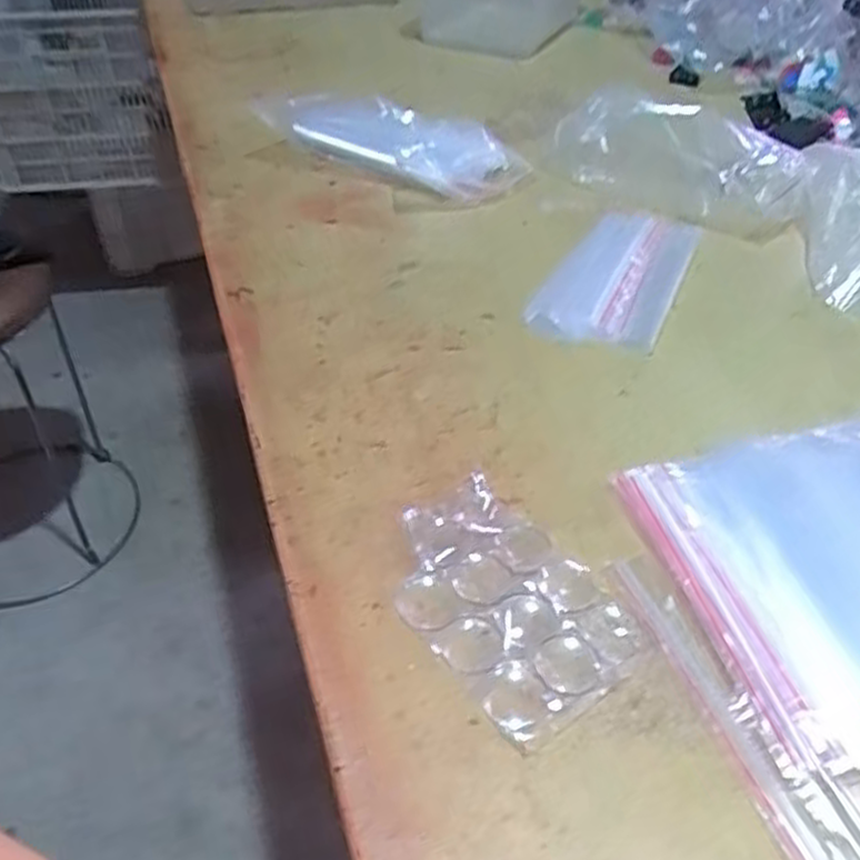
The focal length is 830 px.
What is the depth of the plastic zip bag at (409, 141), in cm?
74.6
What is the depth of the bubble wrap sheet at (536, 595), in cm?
40.1
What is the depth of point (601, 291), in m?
0.620
